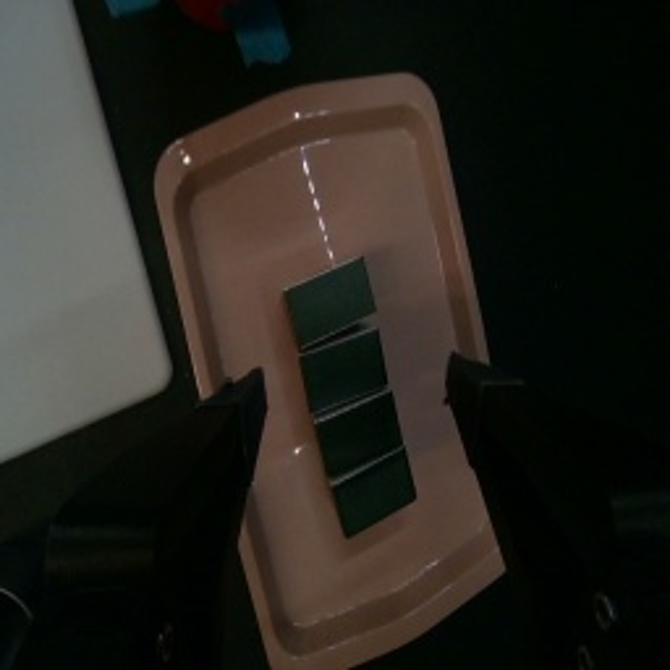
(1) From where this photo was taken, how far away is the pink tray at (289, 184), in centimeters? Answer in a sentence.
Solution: The camera is 21.7 centimetres from the pink tray at (289, 184).
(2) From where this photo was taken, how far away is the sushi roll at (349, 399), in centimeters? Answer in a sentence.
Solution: The camera is 20.0 centimetres from the sushi roll at (349, 399).
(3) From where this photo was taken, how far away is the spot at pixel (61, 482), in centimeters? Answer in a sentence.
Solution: The camera is 19.6 centimetres from the spot at pixel (61, 482).
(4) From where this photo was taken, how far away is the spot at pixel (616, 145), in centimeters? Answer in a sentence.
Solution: The camera is 26.3 centimetres from the spot at pixel (616, 145).
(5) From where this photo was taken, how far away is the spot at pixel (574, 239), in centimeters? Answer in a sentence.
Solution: The camera is 25.7 centimetres from the spot at pixel (574, 239).
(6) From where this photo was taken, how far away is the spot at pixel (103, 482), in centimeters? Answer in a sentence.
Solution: The camera is 8.1 centimetres from the spot at pixel (103, 482).
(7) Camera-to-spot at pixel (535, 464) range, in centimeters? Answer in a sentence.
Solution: The spot at pixel (535, 464) sits about 9.4 centimetres away.
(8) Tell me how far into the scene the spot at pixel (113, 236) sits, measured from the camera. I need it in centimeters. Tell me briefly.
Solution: About 19.9 centimetres.
